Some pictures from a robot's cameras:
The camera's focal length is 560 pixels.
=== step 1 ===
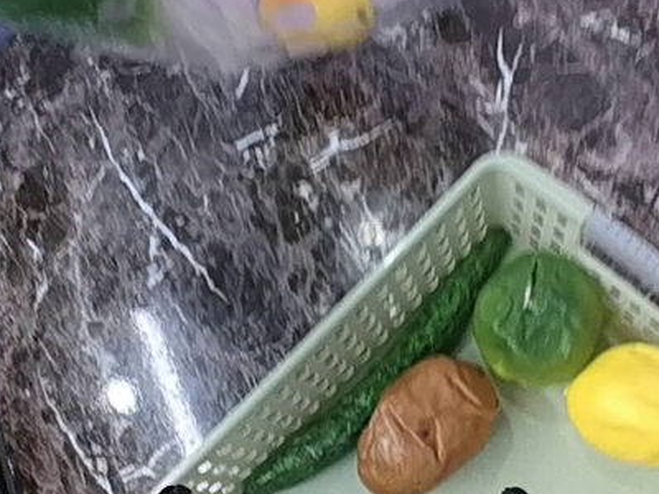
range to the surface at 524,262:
30 cm
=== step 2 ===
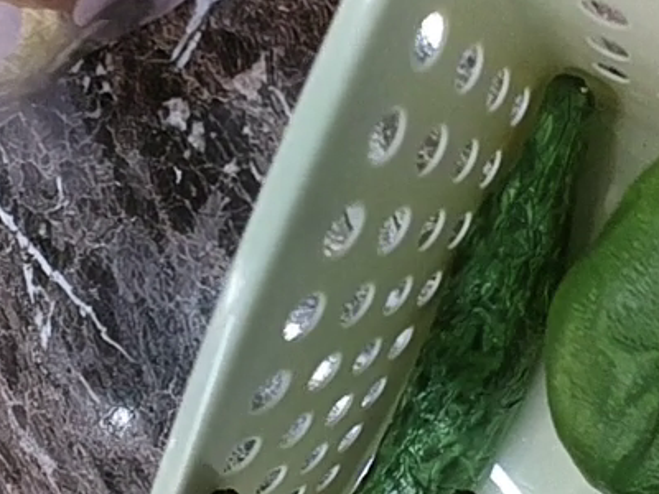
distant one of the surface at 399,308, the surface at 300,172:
the surface at 399,308
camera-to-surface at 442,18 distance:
7 cm
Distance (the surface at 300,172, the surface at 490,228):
6 cm
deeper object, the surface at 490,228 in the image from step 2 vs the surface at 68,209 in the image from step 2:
the surface at 68,209 in the image from step 2
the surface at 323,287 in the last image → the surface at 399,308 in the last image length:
3 cm
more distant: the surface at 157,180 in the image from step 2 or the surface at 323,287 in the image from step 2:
the surface at 157,180 in the image from step 2
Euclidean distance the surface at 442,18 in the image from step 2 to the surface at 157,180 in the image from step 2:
15 cm
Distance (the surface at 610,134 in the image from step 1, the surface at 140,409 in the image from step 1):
39 cm
